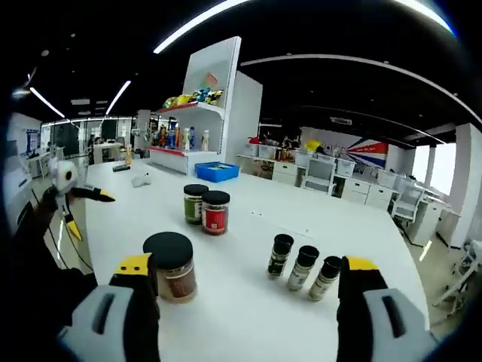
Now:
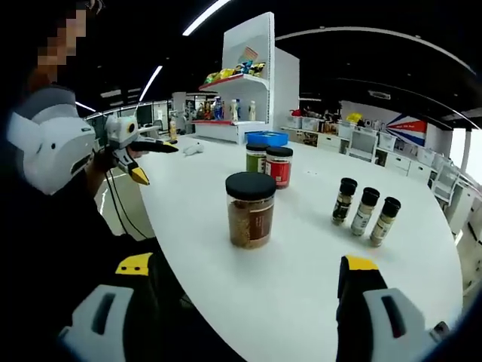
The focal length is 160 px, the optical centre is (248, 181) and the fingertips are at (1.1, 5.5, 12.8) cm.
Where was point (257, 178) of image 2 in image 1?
[172, 245]
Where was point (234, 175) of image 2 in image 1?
[152, 237]
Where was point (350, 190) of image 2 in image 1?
[284, 249]
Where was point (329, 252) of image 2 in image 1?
[259, 311]
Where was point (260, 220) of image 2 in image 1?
[179, 284]
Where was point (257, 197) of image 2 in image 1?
[172, 265]
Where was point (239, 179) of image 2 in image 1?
[156, 243]
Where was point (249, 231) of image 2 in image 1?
[171, 292]
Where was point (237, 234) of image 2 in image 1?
[162, 291]
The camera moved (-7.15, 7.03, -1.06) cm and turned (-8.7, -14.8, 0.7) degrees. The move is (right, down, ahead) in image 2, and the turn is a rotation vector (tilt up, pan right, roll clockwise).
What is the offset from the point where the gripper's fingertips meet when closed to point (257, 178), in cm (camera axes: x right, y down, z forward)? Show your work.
Match in image 1: (172, 245)
Lens distortion: too large to triangulate
Estimated depth ≈ 27.3 cm
Right of the camera = (x - centre x) * depth / focal length = (257 - 248) * 27.3 / 160 = 1.5 cm
Down from the camera = (y - centre y) * depth / focal length = (178 - 181) * 27.3 / 160 = -0.5 cm
Offset = (right, down, depth) - fingertips = (1.5, -0.5, 27.3) - (1.1, 5.5, 12.8) = (0.4, -6.0, 14.5) cm
Is that point where the fingertips would close? no
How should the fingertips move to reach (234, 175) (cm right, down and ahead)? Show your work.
Match in image 1: (152, 237)
Lens distortion: too large to triangulate
Estimated depth ≈ 28.5 cm
Right of the camera = (x - centre x) * depth / focal length = (234 - 248) * 28.5 / 160 = -2.5 cm
Down from the camera = (y - centre y) * depth / focal length = (175 - 181) * 28.5 / 160 = -1.1 cm
Offset = (right, down, depth) - fingertips = (-2.5, -1.1, 28.5) - (1.1, 5.5, 12.8) = (-3.6, -6.6, 15.7) cm
Is that point where the fingertips would close? no
